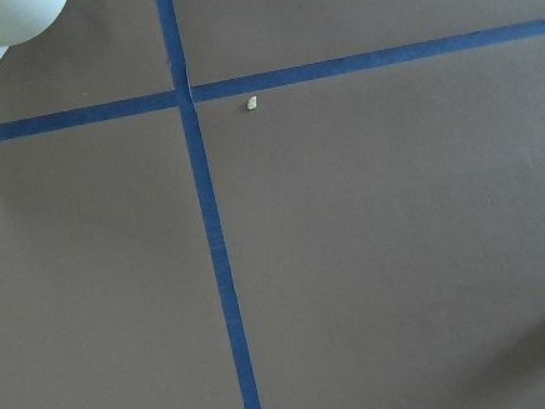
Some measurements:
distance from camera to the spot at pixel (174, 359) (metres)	0.349
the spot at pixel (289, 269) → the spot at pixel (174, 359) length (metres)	0.088
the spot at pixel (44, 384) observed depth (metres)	0.343
